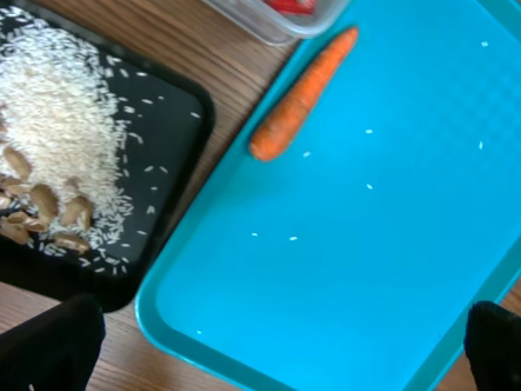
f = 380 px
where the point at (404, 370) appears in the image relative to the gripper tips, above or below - below
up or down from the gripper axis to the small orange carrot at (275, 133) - down
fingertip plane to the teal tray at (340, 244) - 21.5cm
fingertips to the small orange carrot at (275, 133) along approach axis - 20.5cm
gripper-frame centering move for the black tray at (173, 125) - 8.9cm to the left, then 2.2cm down
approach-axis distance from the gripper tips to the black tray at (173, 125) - 21.9cm
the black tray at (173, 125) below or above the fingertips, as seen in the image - above
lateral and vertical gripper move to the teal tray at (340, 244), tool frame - 5.0cm to the right, then 13.3cm down
